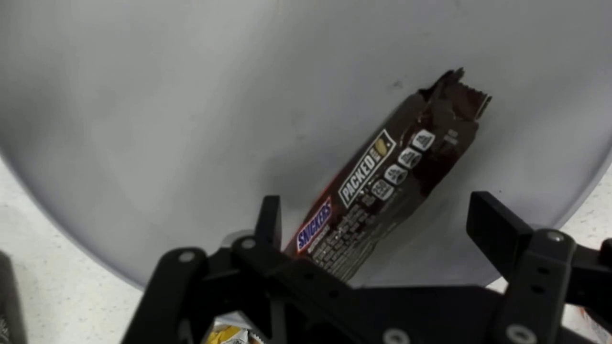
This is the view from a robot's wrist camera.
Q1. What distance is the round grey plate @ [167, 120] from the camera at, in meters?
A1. 0.160

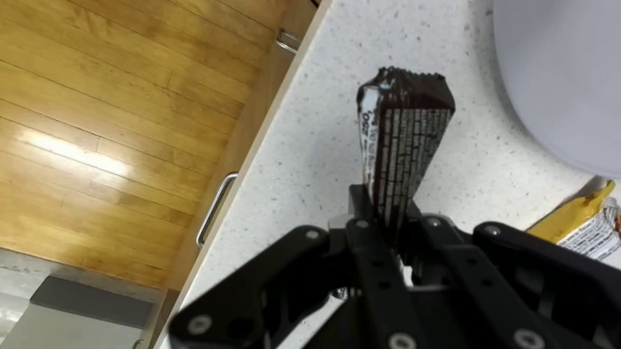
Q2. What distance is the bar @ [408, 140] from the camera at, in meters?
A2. 0.121

